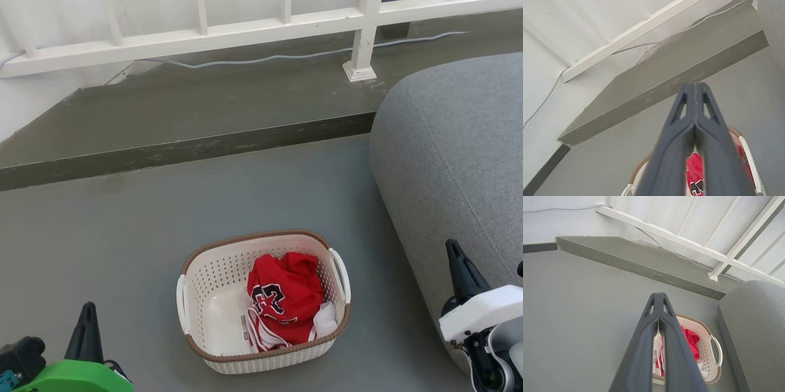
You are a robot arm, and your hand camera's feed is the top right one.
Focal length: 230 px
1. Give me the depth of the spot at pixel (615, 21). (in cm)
108.8 cm
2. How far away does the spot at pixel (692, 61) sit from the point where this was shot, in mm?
835 mm
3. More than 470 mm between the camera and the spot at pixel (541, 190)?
yes
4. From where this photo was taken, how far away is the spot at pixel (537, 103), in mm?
1003 mm
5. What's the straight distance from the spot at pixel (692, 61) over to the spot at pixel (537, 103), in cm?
65.1 cm
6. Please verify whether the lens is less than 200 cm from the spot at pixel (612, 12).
yes
